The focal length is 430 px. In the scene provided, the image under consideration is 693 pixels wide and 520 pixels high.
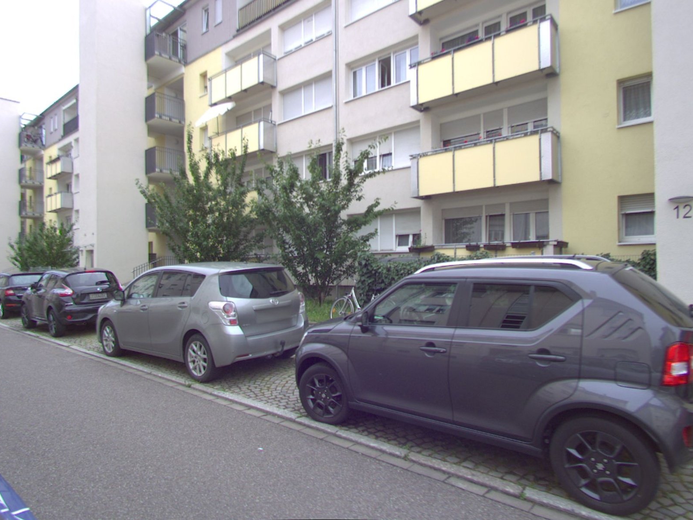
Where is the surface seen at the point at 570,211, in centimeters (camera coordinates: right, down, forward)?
(573, -121, 1133)

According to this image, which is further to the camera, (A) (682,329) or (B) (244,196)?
(B) (244,196)

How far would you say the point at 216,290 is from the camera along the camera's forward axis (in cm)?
571

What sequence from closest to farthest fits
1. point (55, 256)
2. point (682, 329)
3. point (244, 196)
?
point (682, 329)
point (244, 196)
point (55, 256)

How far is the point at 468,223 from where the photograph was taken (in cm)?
1409

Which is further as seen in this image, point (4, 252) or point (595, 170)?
point (4, 252)

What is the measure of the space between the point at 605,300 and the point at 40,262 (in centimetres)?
3316

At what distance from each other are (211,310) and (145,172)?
19570 millimetres

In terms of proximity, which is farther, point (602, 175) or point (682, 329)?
point (602, 175)

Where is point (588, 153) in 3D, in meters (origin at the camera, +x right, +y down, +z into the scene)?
(6.04, -2.59, 11.08)

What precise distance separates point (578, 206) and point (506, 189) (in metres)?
1.87

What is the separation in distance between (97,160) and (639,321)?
916 inches

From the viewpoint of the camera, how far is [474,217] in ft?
45.8

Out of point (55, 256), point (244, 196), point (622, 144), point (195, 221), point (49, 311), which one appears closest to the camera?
point (49, 311)

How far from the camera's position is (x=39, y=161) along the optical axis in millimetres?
39779

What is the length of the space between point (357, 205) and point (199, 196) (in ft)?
18.6

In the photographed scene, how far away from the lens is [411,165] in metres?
14.2

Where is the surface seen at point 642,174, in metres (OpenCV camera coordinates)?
(6.89, -1.93, 10.38)

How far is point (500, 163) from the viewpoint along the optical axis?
11639 millimetres

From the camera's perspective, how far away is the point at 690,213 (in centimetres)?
665

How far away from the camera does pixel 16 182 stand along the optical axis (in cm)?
3753

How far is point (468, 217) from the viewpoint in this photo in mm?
14046

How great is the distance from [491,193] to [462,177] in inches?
44.9
